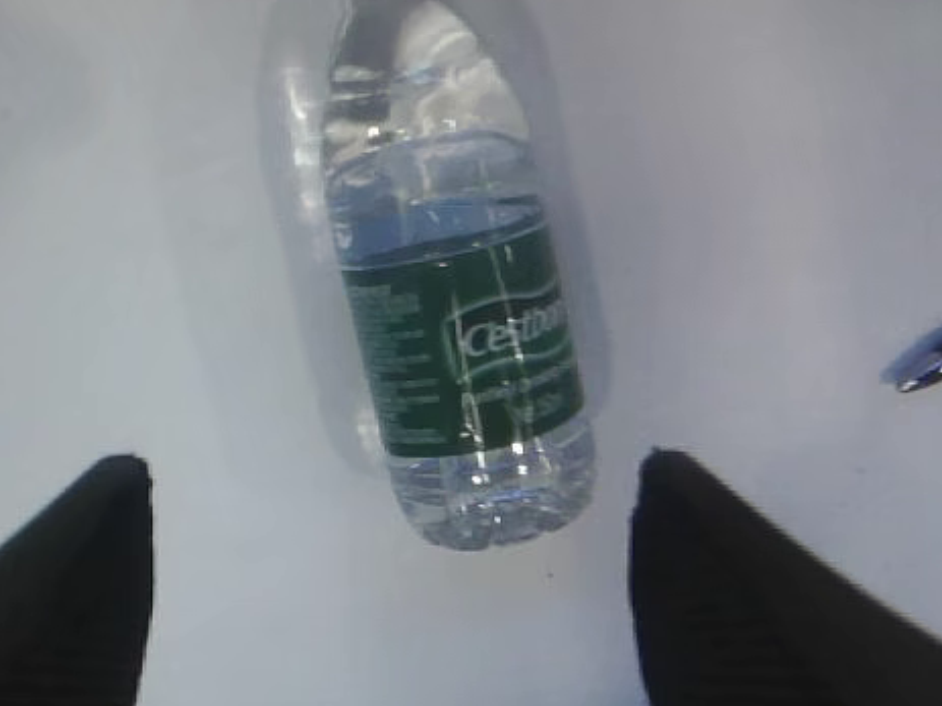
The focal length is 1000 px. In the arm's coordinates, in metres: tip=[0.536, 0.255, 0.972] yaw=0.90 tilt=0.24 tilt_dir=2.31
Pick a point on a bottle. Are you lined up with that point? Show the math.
Bottle: pixel (444, 249)
Going straight down, the gripper lands at: (365, 310)
Offset right in the image ~ 0.020 m
Offset up in the image ~ 0.017 m
Image right, in the arm's axes = (cos(yaw), sin(yaw)) = (cos(0.90), sin(0.90)) = (0.622, 0.783)
Image up, in the arm's axes = (-sin(yaw), cos(yaw)) = (-0.783, 0.622)
Move = offset right * image right + offset up * image up = 0.020 * (0.622, 0.783) + 0.017 * (-0.783, 0.622) = (-0.001, 0.026) m
New position = tip + move = (0.536, 0.255) + (-0.001, 0.026) = (0.535, 0.281) m
Length of the move = sqrt((-0.001)**2 + 0.026**2) = 0.026 m
Lined up (within 0.02 m)? 0.026 >= 0.02, so no
